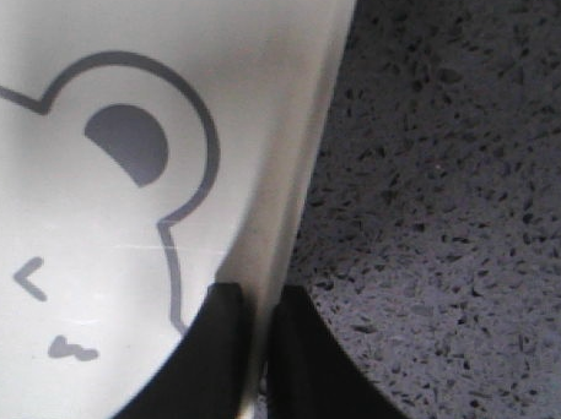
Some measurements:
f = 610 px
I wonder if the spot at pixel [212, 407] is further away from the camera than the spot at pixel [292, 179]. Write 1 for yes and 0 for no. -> 0
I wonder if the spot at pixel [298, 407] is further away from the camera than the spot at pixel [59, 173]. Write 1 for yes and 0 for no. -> 0
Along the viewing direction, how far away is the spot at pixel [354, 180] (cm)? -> 13.3 cm.
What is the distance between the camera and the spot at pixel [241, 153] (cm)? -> 12.3 cm.
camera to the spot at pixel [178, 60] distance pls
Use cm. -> 11.8 cm.
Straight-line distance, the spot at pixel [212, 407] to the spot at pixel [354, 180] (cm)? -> 6.9 cm.
